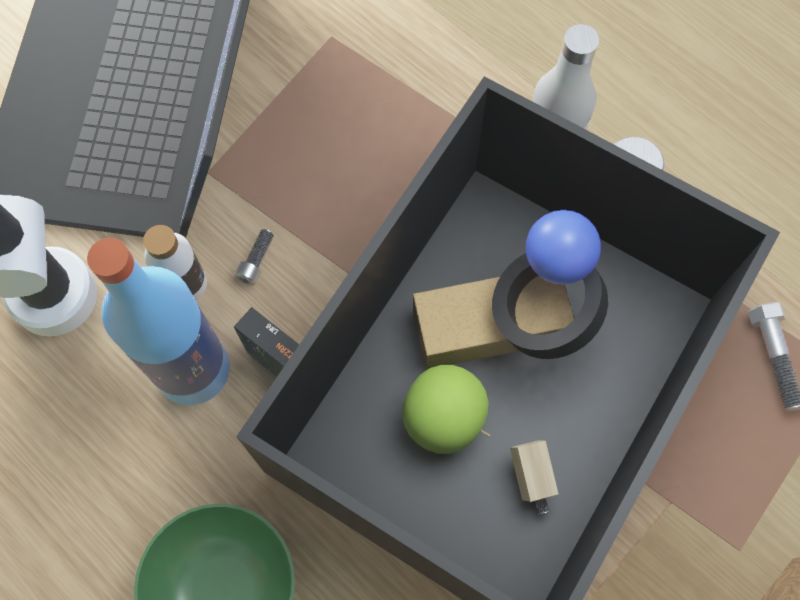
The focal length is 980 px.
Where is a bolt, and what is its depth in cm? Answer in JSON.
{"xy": [254, 259], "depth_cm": 101.8}
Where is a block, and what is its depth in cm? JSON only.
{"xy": [534, 470], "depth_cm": 90.8}
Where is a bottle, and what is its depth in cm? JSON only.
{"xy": [159, 325], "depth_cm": 79.4}
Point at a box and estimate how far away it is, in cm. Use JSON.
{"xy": [472, 323], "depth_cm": 95.2}
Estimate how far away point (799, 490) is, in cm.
166.7
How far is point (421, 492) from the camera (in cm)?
94.9
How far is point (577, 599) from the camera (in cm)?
75.5
